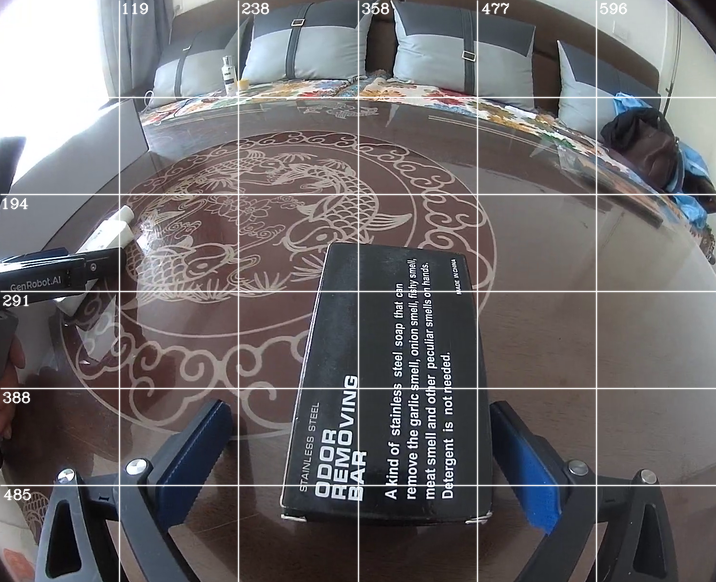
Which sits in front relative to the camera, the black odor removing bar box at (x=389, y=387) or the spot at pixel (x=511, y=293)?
The black odor removing bar box at (x=389, y=387).

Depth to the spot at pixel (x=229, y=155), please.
About 11.1 inches.

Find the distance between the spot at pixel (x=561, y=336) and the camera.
About 5.3 inches.

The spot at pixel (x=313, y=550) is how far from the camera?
About 2.9 inches.

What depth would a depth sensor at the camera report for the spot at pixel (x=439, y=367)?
About 3.7 inches.

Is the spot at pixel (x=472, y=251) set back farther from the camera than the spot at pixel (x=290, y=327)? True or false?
True.

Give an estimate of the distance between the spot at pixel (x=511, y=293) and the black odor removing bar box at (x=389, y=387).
About 4.1 inches.

